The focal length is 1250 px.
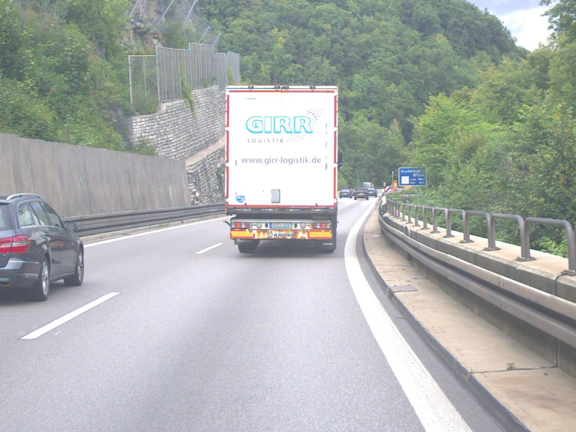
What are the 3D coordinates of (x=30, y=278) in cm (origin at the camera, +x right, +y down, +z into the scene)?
(-322, 78, 1556)

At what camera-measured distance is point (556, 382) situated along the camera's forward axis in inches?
361

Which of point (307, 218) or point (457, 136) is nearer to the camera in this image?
point (307, 218)

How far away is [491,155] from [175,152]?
1655 cm

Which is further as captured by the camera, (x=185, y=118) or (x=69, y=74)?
(x=185, y=118)

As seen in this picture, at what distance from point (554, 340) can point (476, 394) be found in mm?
1008

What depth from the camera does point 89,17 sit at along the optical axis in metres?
66.3

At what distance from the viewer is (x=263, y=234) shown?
1085 inches

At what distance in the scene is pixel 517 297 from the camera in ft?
36.2

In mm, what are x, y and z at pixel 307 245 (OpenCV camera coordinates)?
(449, 680, 29259)

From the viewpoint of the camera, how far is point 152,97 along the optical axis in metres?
65.4

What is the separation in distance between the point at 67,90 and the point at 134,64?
56.8ft

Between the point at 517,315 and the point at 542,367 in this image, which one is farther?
the point at 517,315

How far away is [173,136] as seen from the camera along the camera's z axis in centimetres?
6603

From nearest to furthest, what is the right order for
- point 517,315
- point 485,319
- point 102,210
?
1. point 517,315
2. point 485,319
3. point 102,210

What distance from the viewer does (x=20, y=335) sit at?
43.6 feet

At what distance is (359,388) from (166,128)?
56.2 meters

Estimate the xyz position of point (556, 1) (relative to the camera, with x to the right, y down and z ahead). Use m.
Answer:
(14.04, -11.16, 65.39)

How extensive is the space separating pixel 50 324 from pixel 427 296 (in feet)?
17.2

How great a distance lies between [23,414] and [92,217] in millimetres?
30197

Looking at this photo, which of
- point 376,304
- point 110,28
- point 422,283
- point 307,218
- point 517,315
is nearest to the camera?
point 517,315

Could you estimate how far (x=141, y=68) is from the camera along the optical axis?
64.0m

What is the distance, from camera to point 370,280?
21.7 m
